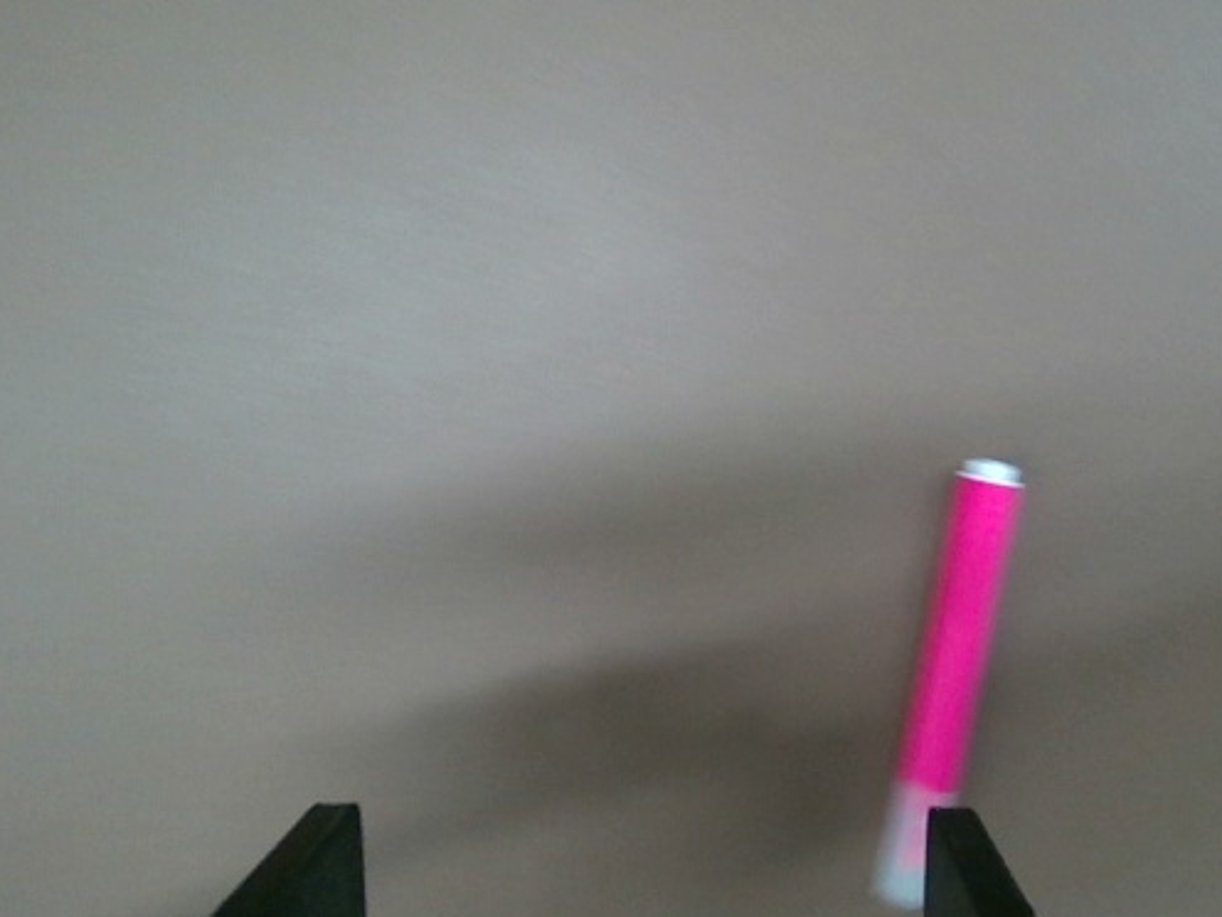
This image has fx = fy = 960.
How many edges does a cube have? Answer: Twelve edges
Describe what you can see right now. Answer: A bright pink marker with white ends lies on a plain grey surface, with two dark gripper fingertips visible at the bottom edge.
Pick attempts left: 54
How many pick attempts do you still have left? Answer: I have 54 pick attempts left.
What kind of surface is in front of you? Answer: It is a plain, smooth greyish surface with some soft shadows on it.
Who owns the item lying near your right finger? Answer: I can't tell who owns it from a photo.
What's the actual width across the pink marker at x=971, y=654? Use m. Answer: 0.02m
